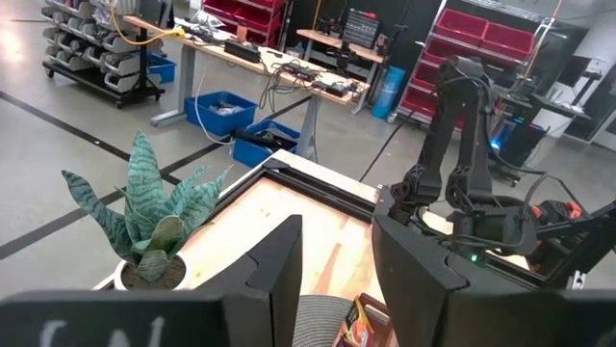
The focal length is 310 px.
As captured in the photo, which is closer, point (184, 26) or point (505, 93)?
point (184, 26)

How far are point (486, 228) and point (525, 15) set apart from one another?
445.3 centimetres

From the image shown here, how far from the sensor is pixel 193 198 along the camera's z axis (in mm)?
423

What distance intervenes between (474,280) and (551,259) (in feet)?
6.656

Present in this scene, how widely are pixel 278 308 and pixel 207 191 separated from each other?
38.2cm

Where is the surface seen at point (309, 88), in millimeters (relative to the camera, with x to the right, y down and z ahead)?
(-7, -553, 1958)

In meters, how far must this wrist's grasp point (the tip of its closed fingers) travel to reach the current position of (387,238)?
0.025

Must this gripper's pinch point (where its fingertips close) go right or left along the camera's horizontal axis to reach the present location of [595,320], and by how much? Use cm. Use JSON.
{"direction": "right", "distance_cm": 2.2}

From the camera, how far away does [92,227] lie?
159.0cm

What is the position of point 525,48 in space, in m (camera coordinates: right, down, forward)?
(2.617, -1.555, 3.759)

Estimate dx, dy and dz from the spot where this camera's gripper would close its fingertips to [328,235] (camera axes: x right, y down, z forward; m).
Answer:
(0.031, 0.114, 0.590)

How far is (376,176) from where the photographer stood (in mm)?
2981

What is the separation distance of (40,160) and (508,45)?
4793 mm

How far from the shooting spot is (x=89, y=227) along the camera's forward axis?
62.30 inches

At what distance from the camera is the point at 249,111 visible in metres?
2.899

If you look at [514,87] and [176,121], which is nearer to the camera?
[176,121]

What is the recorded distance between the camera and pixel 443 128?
655mm

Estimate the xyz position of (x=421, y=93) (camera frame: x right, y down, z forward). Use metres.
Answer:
(1.540, -1.146, 4.327)

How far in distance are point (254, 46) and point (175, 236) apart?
221.1 cm

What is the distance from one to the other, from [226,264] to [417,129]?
4485mm

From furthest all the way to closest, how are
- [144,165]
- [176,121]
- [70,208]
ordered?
[176,121], [70,208], [144,165]

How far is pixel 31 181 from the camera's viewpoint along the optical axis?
1.743 meters

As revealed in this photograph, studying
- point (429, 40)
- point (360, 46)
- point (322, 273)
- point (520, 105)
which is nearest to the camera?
point (322, 273)

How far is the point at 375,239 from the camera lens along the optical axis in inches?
3.89

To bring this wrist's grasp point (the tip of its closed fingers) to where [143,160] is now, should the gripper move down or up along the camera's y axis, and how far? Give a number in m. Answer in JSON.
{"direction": "up", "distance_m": 0.039}

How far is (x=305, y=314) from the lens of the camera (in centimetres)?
50.7

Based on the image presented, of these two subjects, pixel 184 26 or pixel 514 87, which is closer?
pixel 184 26
